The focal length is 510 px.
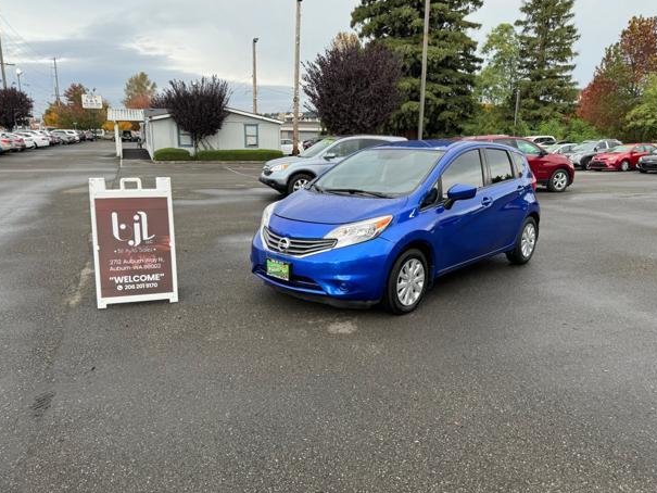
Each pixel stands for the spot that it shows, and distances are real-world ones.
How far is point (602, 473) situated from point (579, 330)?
2.27m

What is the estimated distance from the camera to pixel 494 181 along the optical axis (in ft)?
20.4

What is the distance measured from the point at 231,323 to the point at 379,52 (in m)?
22.1

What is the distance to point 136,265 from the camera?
5159 millimetres

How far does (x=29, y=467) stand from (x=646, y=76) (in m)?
52.2

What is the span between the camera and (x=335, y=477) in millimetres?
2619

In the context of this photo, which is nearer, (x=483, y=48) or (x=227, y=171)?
(x=227, y=171)

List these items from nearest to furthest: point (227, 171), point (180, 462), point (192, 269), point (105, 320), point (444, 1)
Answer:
point (180, 462) → point (105, 320) → point (192, 269) → point (227, 171) → point (444, 1)

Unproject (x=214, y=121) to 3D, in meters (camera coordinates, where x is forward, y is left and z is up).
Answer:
(31.74, 7.14, 7.85)

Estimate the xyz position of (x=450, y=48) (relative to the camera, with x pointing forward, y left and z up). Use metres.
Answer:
(36.04, -8.58, 13.98)

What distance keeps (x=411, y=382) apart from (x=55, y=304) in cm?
372

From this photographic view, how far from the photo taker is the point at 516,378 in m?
3.76

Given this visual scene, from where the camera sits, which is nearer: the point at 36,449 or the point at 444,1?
the point at 36,449

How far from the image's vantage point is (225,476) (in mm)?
2608

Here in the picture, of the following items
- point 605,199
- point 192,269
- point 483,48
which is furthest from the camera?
point 483,48

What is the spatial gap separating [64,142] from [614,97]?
57.4 metres

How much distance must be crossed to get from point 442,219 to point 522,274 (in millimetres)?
2063

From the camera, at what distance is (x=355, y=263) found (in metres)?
4.52

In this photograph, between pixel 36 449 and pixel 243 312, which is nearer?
pixel 36 449

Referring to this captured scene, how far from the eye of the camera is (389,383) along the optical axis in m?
3.62

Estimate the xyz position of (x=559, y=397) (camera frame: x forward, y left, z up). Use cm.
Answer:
(350, -159, -104)

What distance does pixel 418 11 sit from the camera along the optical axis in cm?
3677

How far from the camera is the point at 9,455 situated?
8.95 feet
